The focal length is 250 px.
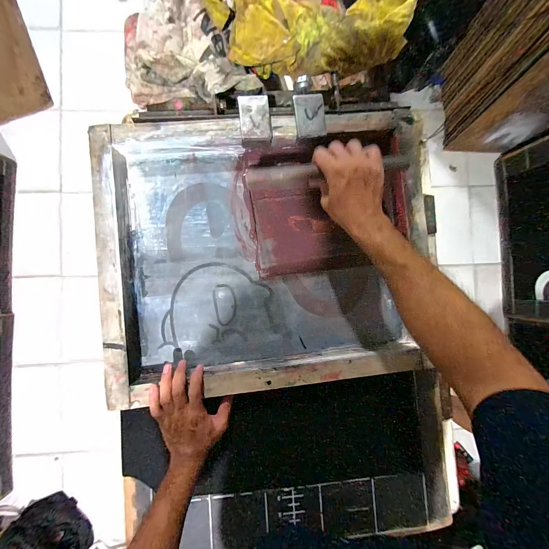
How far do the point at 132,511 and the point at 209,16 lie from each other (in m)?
0.851

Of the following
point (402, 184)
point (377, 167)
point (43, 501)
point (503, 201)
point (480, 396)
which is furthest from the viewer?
point (503, 201)

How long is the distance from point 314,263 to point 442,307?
0.237 m

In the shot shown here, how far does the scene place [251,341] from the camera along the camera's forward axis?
18.84 inches

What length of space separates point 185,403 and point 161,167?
42.4 cm

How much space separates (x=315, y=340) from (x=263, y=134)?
1.259ft

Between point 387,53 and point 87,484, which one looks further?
point 87,484

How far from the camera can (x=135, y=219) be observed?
1.556ft

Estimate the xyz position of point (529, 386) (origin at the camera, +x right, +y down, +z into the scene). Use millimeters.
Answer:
(240, 105, 238)

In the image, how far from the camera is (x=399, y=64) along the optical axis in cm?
131.3

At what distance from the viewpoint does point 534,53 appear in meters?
0.853

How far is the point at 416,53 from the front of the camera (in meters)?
1.234

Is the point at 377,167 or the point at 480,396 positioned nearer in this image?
the point at 480,396

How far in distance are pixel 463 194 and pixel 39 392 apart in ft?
7.403

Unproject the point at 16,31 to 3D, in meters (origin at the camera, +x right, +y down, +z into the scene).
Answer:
(-1.228, -1.156, 1.211)

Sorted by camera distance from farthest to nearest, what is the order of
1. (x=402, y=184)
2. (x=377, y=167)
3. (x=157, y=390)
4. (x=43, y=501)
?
(x=43, y=501) > (x=402, y=184) > (x=157, y=390) > (x=377, y=167)

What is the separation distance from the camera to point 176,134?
44.1cm

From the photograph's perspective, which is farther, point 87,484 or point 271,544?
point 87,484

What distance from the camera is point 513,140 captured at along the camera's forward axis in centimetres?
119.9

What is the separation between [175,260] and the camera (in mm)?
476

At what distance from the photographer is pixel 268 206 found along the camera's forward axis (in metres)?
0.488

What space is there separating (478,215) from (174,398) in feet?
5.017

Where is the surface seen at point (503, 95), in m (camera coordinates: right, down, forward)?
(0.887, -0.692, 0.985)
